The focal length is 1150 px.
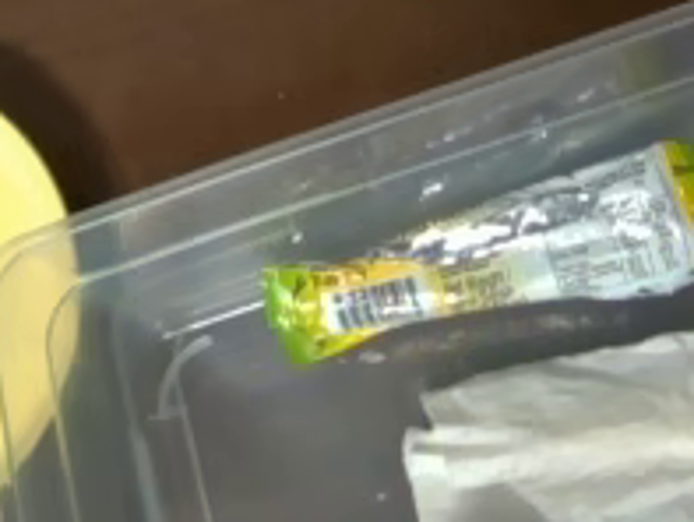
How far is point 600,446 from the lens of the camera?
1.110 feet

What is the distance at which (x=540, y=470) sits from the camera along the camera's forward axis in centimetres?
34.1

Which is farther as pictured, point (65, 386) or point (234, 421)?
point (234, 421)

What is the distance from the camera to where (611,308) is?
36.6cm

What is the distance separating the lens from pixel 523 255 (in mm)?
345

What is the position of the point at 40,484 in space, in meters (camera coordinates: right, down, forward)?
(-0.081, 0.059, 0.298)

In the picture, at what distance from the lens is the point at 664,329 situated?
0.364 metres

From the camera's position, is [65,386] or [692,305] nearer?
[65,386]

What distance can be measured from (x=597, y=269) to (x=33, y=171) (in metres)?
0.193

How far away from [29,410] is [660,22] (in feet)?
0.641

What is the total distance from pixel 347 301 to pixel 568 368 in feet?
0.222

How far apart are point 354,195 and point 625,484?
0.111m

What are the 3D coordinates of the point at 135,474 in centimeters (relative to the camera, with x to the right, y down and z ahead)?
(-7.1, 7.1, 38.1)

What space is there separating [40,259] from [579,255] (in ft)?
0.507

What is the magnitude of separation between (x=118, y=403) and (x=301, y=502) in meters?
0.069

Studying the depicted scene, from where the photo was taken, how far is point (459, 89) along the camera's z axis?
310 millimetres

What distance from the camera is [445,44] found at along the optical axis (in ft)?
1.335

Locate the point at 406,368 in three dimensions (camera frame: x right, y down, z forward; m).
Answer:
(0.018, 0.034, 0.376)

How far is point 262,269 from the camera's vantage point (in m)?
0.358

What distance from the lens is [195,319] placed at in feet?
1.275
